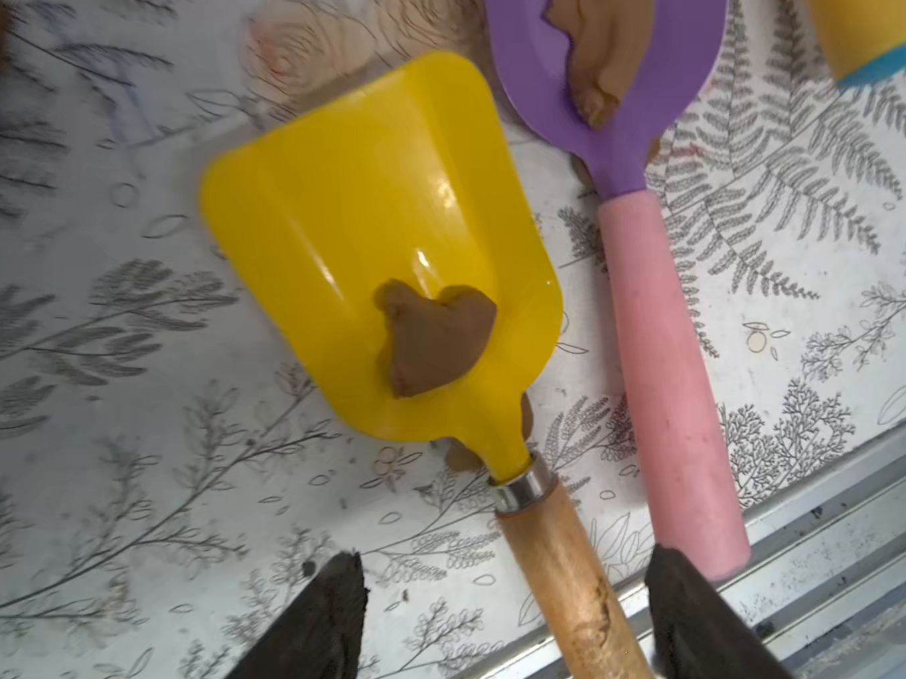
> The yellow hand trowel @ 374,193 is the target. How far do I shift sideways and vertically to align?
Left: 3.2 centimetres, up: 6.2 centimetres.
> By how much should the gripper move forward to bring its tips level with the yellow hand trowel @ 374,193?
5.4 centimetres.
> What is the projected distance from the fingertips to the purple trowel @ 697,517 along the approach direction?
2.4 centimetres.
